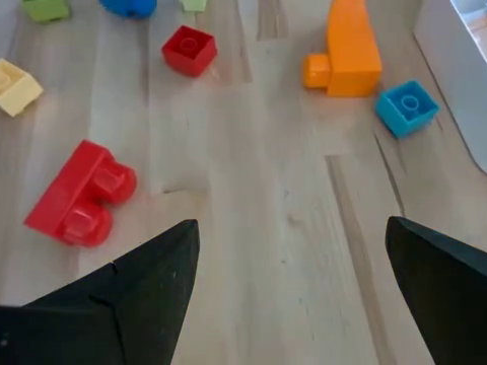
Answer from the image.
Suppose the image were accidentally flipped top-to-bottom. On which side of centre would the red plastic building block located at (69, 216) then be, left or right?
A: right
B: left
B
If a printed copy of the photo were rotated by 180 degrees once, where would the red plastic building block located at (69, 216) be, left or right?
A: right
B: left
A
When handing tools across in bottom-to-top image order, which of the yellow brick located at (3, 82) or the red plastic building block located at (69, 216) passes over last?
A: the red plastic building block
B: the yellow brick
B
